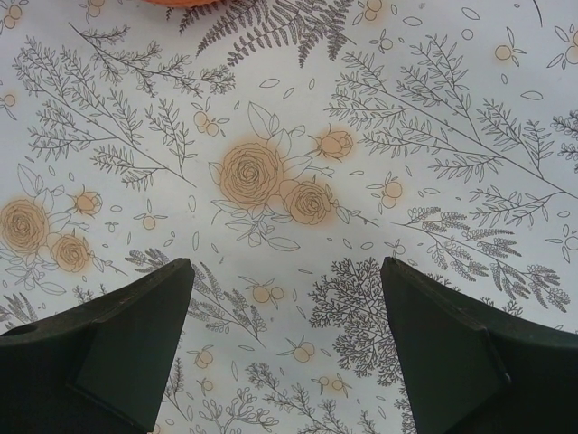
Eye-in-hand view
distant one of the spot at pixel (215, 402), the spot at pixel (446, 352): spot at pixel (215, 402)
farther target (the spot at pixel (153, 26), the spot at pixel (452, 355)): spot at pixel (153, 26)
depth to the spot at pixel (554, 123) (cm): 20
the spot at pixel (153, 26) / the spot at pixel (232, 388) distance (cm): 24
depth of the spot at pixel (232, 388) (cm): 24
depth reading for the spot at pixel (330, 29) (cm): 21
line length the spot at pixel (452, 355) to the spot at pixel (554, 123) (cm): 18
